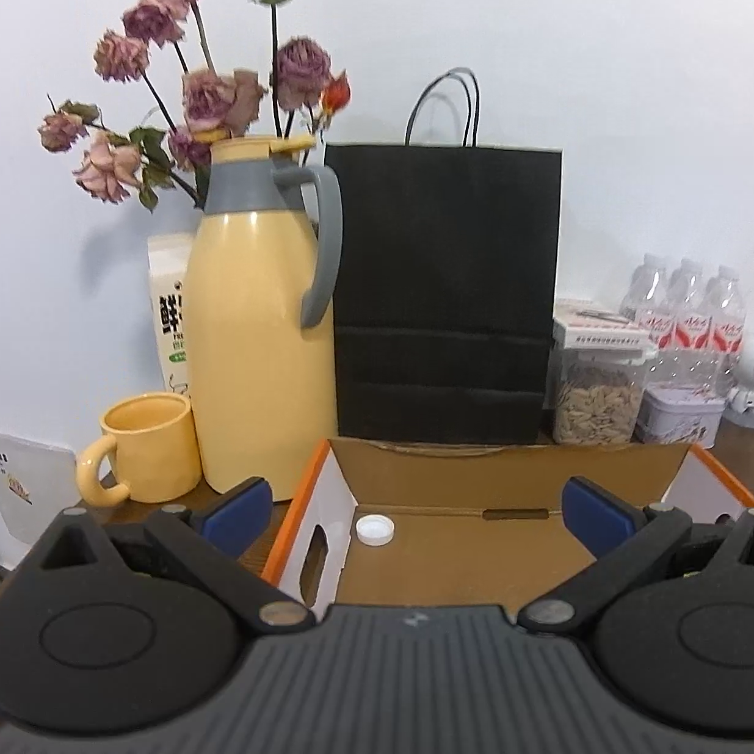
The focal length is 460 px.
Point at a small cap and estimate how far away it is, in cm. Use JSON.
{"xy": [375, 529], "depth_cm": 34.0}
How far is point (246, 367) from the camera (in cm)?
34.4
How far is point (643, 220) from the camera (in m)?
0.539
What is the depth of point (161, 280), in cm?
40.3
